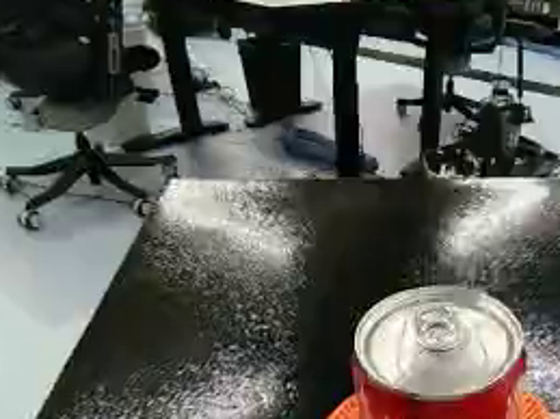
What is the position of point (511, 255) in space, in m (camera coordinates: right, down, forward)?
(0.187, 0.033, 0.402)

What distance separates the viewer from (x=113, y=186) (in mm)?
2621

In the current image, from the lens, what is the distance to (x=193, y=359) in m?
0.324

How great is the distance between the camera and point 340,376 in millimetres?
296

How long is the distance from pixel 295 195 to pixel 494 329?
37.9 centimetres

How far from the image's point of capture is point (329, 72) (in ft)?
14.407

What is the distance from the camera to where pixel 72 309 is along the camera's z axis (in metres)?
1.792

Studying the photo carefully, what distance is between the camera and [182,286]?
1.297 ft

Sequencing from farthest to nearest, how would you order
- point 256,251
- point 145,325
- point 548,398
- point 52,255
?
point 52,255 > point 256,251 > point 145,325 > point 548,398

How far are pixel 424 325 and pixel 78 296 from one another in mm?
1836

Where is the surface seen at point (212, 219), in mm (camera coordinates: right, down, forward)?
(-54, 11, 488)

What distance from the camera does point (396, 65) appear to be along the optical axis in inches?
186.18

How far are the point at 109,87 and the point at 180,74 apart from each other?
1006mm

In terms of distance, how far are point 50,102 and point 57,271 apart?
602mm

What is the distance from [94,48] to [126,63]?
201 mm

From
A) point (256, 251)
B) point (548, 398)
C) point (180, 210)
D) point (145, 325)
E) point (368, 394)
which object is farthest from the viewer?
point (180, 210)

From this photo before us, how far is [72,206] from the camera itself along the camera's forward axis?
8.070ft

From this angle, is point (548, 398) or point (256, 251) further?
point (256, 251)

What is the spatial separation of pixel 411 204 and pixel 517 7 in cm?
569.4

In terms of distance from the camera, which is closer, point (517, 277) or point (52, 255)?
point (517, 277)

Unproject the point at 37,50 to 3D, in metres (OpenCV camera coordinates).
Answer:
(-0.718, -0.467, 2.051)

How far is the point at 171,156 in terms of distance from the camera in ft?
8.995

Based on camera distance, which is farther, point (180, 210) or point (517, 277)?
point (180, 210)
